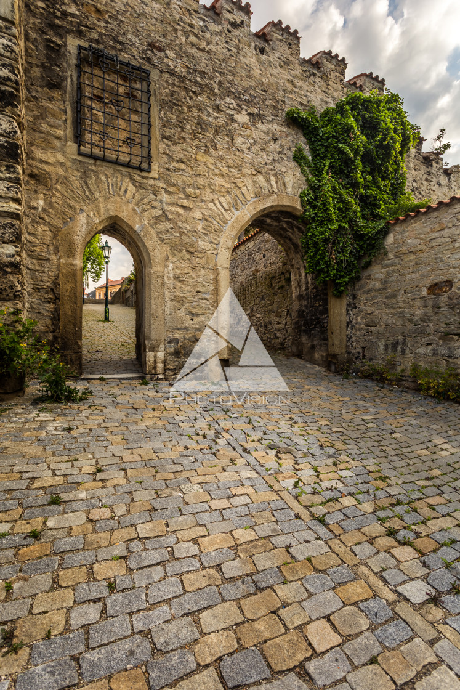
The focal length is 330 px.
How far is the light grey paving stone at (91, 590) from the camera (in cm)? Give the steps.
Edge pixels: (74, 595), (107, 587)
Physical size ≈ 17.9 cm
Apparent size = sqrt((107 - 74)^2 + (595 - 587)^2) = 34 px
Distance from the camera = focal length * physical size / apparent size = 330 * 17.9 / 34 = 173.7 cm
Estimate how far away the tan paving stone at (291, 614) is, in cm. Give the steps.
Edge pixels: (283, 620), (305, 610)
Physical size ≈ 12.8 cm
Apparent size = sqrt((305 - 283)^2 + (620 - 610)^2) = 24 px
Distance from the camera = focal length * physical size / apparent size = 330 * 12.8 / 24 = 176.0 cm
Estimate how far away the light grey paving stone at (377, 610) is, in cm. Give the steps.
Edge pixels: (369, 599), (384, 620)
Physical size ≈ 14.7 cm
Apparent size = sqrt((384 - 369)^2 + (620 - 599)^2) = 26 px
Distance from the camera = focal length * physical size / apparent size = 330 * 14.7 / 26 = 186.6 cm
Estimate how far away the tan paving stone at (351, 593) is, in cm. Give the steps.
Edge pixels: (339, 596), (369, 587)
Physical size ≈ 18.5 cm
Apparent size = sqrt((369 - 339)^2 + (596 - 587)^2) = 31 px
Distance from the camera = focal length * physical size / apparent size = 330 * 18.5 / 31 = 196.9 cm
